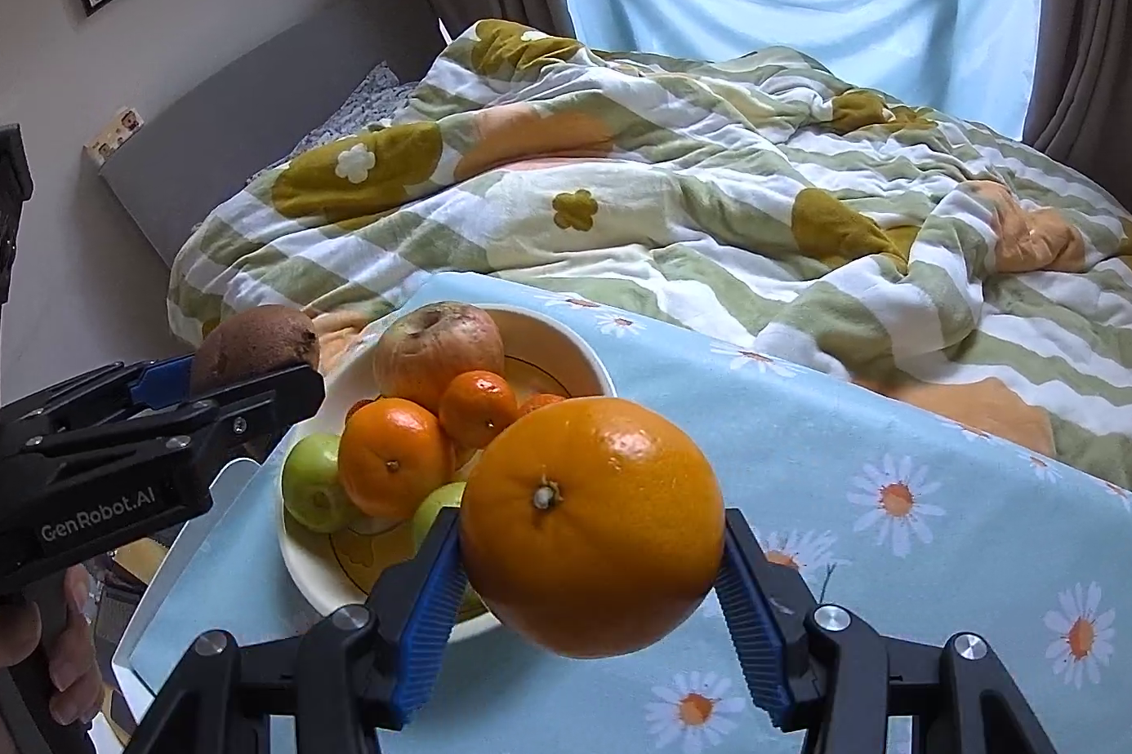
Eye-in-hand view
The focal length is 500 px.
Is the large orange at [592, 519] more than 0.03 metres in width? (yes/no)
yes
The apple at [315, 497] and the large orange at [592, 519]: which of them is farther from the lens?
the apple
